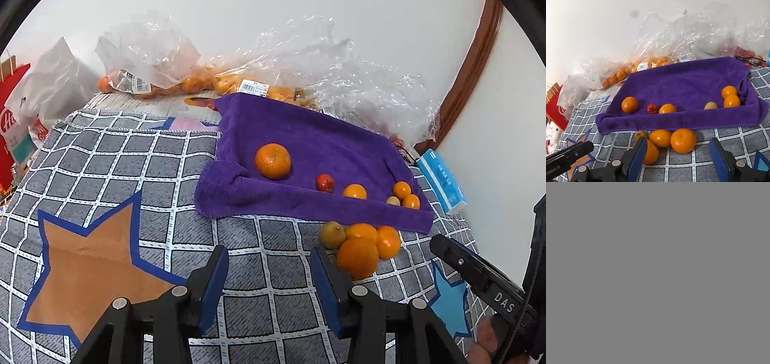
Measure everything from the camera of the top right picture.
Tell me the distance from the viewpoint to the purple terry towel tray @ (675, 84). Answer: 33.2 centimetres.
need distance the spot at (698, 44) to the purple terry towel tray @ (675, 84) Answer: 14.2 centimetres.
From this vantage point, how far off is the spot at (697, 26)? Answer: 31.3 centimetres.
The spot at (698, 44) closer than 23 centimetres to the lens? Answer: No.
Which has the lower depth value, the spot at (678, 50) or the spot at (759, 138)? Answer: The spot at (759, 138).
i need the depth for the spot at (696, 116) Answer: 18.9 centimetres.
